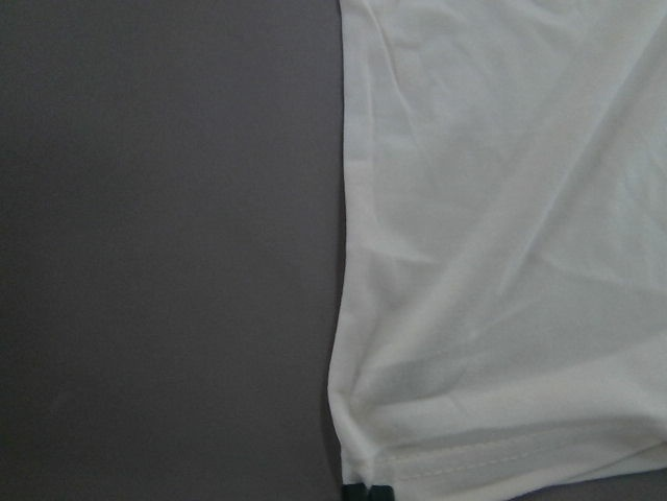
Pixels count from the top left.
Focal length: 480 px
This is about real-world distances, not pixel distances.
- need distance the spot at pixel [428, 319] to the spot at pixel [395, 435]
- About 0.040 m
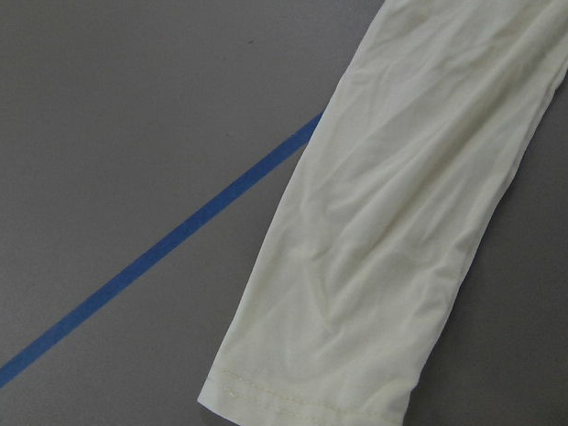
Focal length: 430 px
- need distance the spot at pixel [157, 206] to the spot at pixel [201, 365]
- About 0.096 m
